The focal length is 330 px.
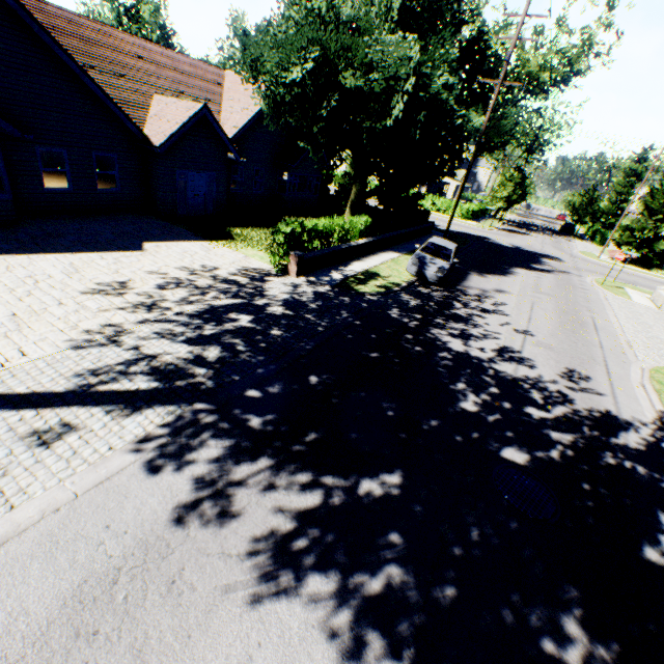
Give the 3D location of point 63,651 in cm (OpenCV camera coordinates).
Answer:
(-263, 313, 326)

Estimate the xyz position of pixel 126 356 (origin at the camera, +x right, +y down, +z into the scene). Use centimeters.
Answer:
(-443, 52, 714)

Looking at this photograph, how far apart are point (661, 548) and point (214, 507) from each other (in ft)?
24.4

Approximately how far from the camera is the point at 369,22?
653 inches

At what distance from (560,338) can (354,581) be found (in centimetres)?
1275

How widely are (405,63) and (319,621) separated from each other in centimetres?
1682

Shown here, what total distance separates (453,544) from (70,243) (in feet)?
47.8

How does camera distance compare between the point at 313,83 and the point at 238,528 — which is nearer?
the point at 238,528

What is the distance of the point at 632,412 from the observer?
368 inches

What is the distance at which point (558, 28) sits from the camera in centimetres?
3131

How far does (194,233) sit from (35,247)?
5.96 m

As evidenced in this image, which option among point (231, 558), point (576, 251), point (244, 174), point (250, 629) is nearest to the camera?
point (250, 629)

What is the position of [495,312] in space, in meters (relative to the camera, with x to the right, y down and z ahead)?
(7.01, -0.82, 14.25)

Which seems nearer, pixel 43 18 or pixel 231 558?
pixel 231 558

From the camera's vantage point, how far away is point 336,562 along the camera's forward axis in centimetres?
443

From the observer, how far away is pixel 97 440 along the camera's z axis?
17.4ft

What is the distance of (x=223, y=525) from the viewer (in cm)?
456

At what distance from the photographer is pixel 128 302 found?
9.15m

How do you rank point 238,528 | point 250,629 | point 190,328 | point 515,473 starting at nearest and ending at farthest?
point 250,629
point 238,528
point 515,473
point 190,328

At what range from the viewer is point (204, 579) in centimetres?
399

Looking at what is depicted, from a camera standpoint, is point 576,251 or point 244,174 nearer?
point 244,174

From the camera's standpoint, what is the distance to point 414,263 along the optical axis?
15797 mm

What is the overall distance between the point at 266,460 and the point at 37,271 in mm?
9353
